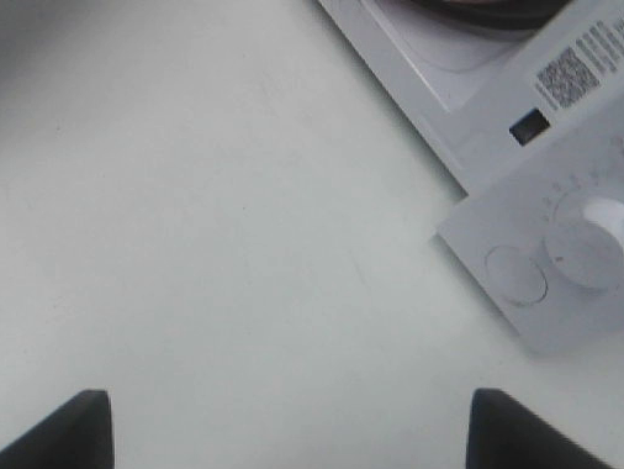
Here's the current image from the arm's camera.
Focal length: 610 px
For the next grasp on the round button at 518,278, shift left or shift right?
right
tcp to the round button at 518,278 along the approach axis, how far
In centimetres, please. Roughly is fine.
20
